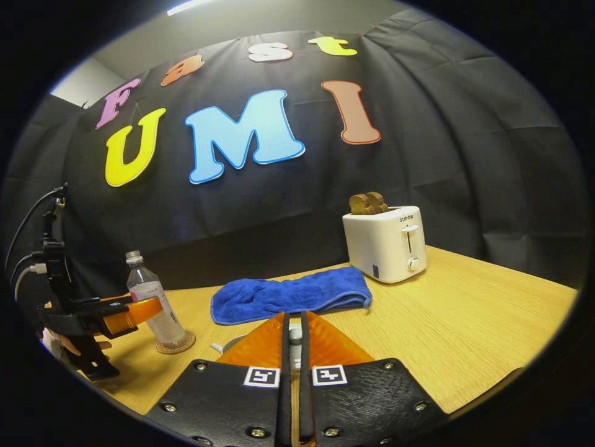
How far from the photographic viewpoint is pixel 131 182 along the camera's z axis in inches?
19.42

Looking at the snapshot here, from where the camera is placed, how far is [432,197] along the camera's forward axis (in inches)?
21.43

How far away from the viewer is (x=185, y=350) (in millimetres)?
208

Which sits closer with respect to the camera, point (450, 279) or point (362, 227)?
point (450, 279)

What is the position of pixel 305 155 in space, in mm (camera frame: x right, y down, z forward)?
(23, -225, 550)

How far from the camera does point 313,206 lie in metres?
0.556

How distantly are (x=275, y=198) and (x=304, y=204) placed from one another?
83 millimetres

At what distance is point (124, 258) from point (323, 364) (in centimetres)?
76.5

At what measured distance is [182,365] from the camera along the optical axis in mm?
168

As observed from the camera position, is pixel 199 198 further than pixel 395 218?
Yes

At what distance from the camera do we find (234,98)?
0.540 meters

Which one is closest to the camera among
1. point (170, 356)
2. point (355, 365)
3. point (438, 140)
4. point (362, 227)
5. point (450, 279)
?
point (355, 365)

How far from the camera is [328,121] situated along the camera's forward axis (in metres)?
0.562

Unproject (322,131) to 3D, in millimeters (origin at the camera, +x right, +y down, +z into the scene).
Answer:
(79, -323, 558)

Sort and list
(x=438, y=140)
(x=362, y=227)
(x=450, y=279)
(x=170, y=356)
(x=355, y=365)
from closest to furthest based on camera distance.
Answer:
(x=355, y=365) < (x=170, y=356) < (x=450, y=279) < (x=362, y=227) < (x=438, y=140)

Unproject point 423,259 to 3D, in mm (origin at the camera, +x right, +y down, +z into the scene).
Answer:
(251, 78, 334)

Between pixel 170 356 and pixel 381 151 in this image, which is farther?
pixel 381 151

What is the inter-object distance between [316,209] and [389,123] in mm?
467

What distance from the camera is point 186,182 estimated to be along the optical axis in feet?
1.703

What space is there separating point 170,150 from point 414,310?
77.0cm

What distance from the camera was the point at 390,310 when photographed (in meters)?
0.251

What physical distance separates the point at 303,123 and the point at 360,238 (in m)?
0.432

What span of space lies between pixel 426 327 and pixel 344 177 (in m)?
0.494
